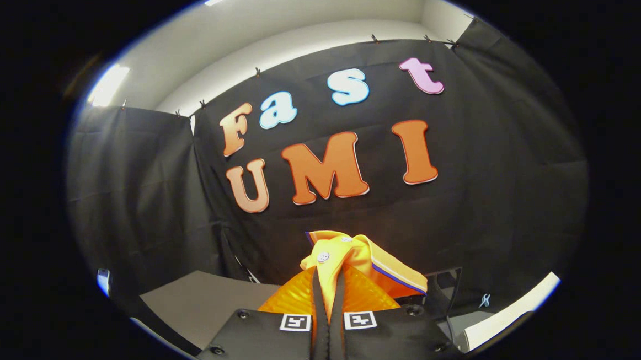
The depth of the spot at pixel (302, 189) is 0.88 meters.
Between the spot at pixel (225, 95) and the spot at pixel (288, 204), the greater distance from the camera belongs to the spot at pixel (225, 95).
When the spot at pixel (367, 92) and the spot at pixel (187, 164) are compared by distance to the camera, the closer is the spot at pixel (367, 92).
In camera coordinates, the spot at pixel (299, 252) has a depth of 0.93 meters.
The spot at pixel (323, 154) appears at a camera distance of 0.83 meters.
